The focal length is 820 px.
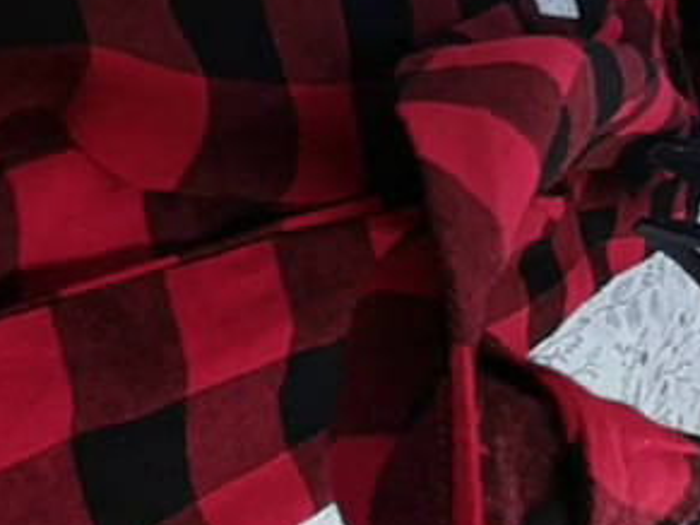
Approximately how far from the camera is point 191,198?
0.226 m

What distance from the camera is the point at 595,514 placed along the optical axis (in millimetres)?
105

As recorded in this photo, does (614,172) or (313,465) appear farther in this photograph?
(614,172)

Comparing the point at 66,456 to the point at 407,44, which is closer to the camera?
the point at 66,456

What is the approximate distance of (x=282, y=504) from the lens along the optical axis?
0.865ft

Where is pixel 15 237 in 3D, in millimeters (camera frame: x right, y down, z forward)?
(-81, -6, 189)

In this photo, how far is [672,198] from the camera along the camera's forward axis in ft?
1.519

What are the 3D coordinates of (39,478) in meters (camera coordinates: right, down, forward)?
(-0.079, 0.054, 0.194)

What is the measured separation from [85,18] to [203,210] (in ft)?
0.234

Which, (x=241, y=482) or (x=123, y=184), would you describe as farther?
(x=241, y=482)

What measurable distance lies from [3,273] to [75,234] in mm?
24

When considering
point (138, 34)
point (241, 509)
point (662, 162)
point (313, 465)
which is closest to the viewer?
point (138, 34)

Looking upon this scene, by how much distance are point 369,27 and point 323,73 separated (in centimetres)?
3.1

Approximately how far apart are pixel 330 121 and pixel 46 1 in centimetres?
10.4

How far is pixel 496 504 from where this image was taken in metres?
0.093

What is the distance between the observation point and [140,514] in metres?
0.222

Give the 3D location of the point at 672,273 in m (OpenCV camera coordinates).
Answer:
(0.234, 0.009, 0.565)

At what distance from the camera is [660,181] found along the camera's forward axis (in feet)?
1.483

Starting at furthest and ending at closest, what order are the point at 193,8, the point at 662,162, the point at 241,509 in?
the point at 662,162 > the point at 241,509 > the point at 193,8

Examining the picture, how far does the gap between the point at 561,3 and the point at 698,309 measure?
36.5 cm

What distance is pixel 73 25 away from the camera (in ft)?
0.565

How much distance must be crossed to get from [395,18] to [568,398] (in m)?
0.202

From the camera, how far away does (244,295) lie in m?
0.237
